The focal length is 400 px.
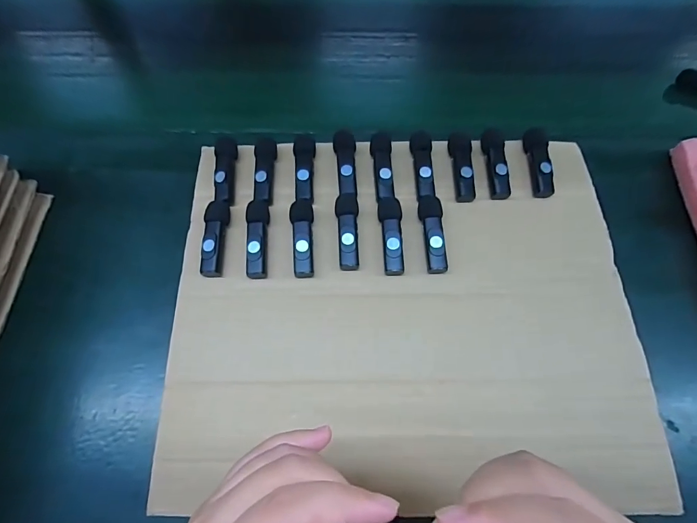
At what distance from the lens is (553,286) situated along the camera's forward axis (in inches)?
12.43

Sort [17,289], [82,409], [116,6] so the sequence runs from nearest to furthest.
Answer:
[82,409] → [17,289] → [116,6]

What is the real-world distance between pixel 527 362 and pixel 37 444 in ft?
1.258

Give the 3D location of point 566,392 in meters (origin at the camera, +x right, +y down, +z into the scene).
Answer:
(0.154, 0.093, 0.284)

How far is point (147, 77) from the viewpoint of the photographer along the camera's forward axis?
731mm

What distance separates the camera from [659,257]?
1.245 feet

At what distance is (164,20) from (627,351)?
80.6cm

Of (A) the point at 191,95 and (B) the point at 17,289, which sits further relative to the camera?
(A) the point at 191,95

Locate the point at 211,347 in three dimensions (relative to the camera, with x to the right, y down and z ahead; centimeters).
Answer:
(-10.4, 6.5, 30.0)

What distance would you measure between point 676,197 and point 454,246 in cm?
25.5

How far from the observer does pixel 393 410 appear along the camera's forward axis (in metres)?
0.281

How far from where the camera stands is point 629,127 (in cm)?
44.2

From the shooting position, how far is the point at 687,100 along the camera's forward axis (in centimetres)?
46.6

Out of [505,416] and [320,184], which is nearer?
[505,416]

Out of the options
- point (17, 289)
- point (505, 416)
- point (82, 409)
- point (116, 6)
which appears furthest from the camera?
point (116, 6)

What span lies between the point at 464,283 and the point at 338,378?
0.124 metres

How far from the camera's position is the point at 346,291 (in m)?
0.315

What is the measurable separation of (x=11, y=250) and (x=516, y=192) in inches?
17.81

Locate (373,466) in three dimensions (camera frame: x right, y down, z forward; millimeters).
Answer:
(17, 136, 264)

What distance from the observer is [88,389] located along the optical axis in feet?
1.073

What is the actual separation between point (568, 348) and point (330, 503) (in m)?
0.225

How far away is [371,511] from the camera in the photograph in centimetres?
14.9

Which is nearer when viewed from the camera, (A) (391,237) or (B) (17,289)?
(A) (391,237)
